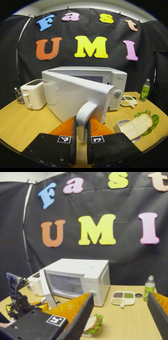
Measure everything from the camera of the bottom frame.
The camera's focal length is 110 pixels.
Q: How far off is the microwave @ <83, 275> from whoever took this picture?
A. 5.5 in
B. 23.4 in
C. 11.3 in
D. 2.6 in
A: B
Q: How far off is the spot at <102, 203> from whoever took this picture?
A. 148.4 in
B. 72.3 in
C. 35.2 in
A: C
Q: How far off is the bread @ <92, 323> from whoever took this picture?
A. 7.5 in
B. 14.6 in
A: B
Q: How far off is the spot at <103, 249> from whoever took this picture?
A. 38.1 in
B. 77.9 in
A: A
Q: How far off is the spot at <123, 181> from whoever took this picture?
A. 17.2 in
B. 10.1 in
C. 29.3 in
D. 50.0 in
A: C
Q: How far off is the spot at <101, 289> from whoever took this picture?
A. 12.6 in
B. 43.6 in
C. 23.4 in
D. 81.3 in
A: C
